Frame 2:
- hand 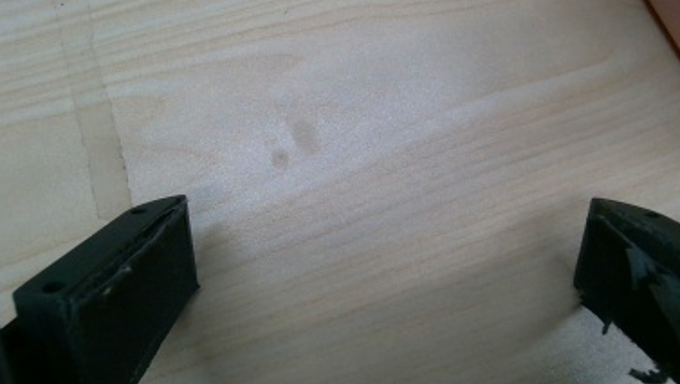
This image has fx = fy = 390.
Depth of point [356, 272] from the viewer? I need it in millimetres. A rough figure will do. That's 96 millimeters.
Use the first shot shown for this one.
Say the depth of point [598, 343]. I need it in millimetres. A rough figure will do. 91 millimeters or so.
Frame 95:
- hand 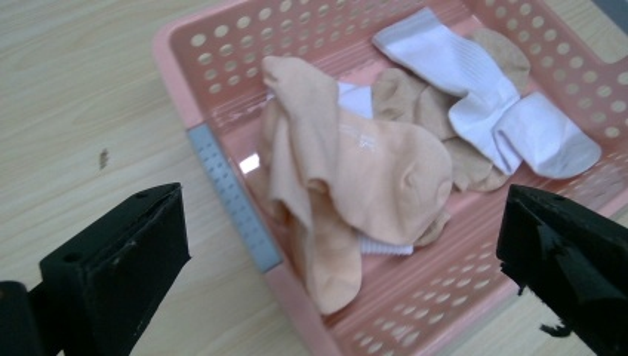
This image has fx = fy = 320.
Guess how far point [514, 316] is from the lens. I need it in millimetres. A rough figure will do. About 225 millimeters.
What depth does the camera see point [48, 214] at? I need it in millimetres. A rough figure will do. 220 millimeters from the camera.
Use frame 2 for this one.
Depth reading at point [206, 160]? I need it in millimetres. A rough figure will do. Its depth is about 105 millimeters.
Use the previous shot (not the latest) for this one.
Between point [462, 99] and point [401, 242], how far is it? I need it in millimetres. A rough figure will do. ~43 millimeters
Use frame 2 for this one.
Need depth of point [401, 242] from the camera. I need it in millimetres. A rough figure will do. Somewhere near 98 millimeters.
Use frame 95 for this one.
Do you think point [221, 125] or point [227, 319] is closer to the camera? Pretty sure it's point [227, 319].
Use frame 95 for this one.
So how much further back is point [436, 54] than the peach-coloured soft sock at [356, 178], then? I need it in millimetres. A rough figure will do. Just about 57 millimeters.
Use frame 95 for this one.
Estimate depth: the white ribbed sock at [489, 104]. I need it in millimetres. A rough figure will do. Around 244 millimeters.
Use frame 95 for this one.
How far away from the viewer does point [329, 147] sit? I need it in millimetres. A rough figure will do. I'd estimate 190 millimeters.
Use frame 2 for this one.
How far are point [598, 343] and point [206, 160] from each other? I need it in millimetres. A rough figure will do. Approximately 107 millimeters.
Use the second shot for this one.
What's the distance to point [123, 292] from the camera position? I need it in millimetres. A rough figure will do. I'd say 64 millimeters.
